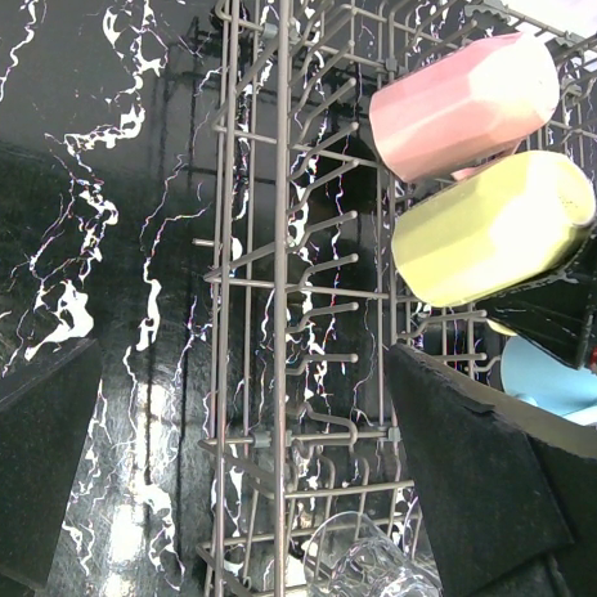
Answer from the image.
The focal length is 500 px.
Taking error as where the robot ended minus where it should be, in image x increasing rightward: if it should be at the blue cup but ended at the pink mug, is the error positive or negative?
negative
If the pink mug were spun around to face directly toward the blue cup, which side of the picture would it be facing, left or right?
right
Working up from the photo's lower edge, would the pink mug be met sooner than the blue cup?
no
